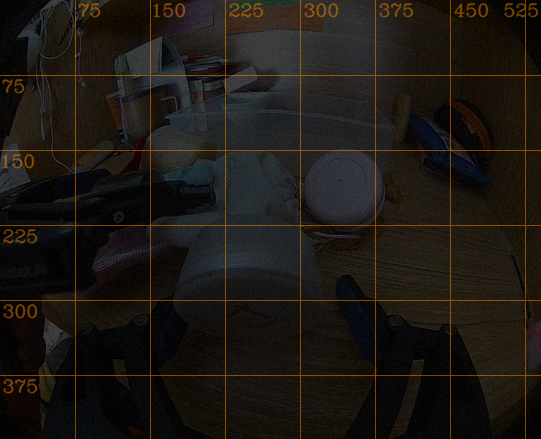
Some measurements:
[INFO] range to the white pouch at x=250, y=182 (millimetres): 122
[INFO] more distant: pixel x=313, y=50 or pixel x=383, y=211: pixel x=313, y=50
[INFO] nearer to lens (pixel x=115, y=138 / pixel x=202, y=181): pixel x=202, y=181
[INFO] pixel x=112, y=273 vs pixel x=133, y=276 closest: pixel x=112, y=273
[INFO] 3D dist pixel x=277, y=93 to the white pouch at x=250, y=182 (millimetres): 259
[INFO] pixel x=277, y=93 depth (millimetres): 296
